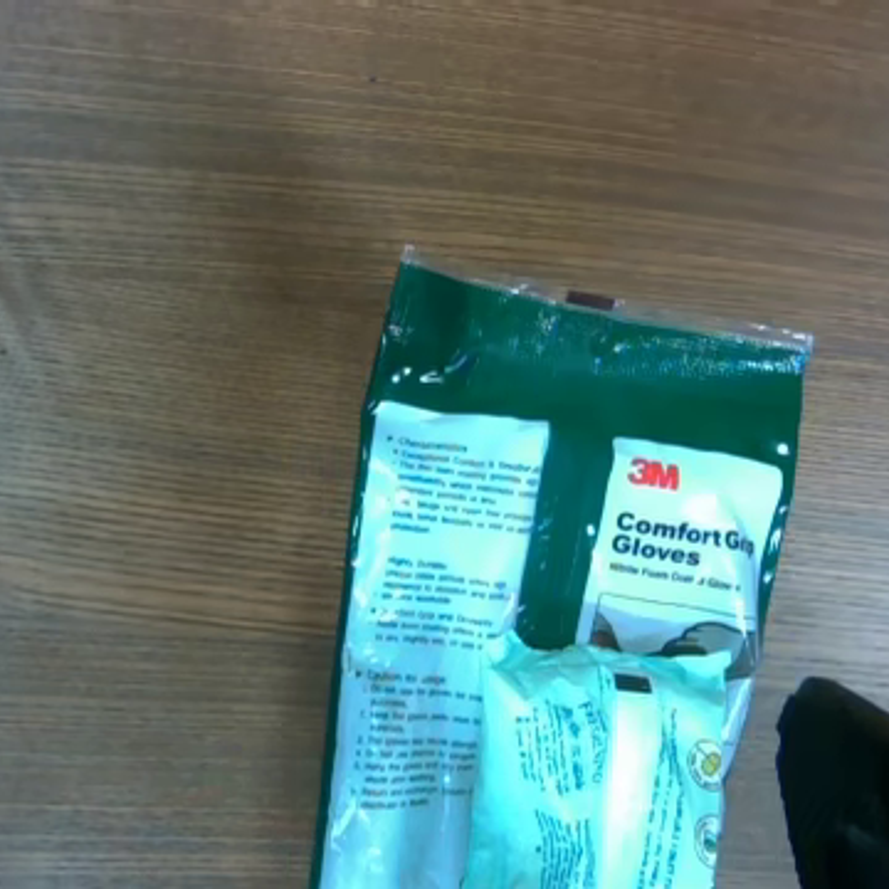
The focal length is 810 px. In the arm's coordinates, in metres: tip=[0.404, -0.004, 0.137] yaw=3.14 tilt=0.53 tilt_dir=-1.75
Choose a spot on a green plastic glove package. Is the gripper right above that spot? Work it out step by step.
Green plastic glove package: at (584, 421)
Where the gripper would land: (309, 590)
Offset right in the image ≈ 0.078 m
Offset up in the image ≈ 0.051 m
Image right, in the arm's axes = (cos(yaw), sin(yaw)) = (cos(3.14), sin(3.14)) = (-1.000, 0.002)
Image up, in the arm's axes = (-sin(yaw), cos(yaw)) = (-0.002, -1.000)
Move = offset right · image right + offset up · image up = 0.078 · (-1.000, 0.002) + 0.051 · (-0.002, -1.000) = (-0.078, -0.051) m
Target = tip + move = (0.404, -0.004) + (-0.078, -0.051) = (0.326, -0.055) m
Length of the move = √((-0.078)² + (-0.051)²) = 0.093 m
Lined up (within 0.02 m)? 0.093 ≥ 0.02, so no
